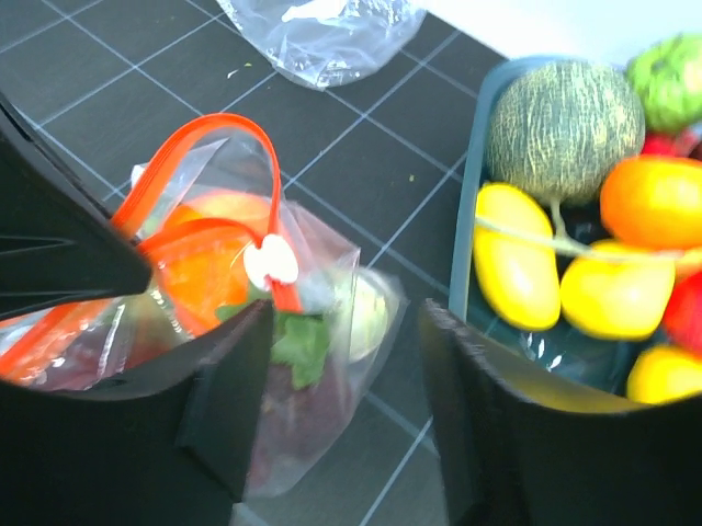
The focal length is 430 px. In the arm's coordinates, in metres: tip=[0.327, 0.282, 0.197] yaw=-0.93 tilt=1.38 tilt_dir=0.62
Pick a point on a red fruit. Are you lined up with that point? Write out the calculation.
Red fruit: at (683, 311)
Going straight down, the gripper lands at: (323, 405)
Offset right in the image ≈ 0.235 m
Offset up in the image ≈ 0.053 m
Image right, in the arm's axes = (cos(yaw), sin(yaw)) = (cos(-0.93), sin(-0.93)) = (0.598, -0.802)
Image up, in the arm's axes = (-sin(yaw), cos(yaw)) = (0.802, 0.598)
Move = offset right × image right + offset up × image up = 0.235 × (0.598, -0.802) + 0.053 × (0.802, 0.598) = (0.183, -0.157) m
Target = tip + move = (0.327, 0.282) + (0.183, -0.157) = (0.510, 0.125) m
Length of the move = √(0.183² + (-0.157)²) = 0.241 m
Lined up (within 0.02 m)? 0.241 ≥ 0.02, so no
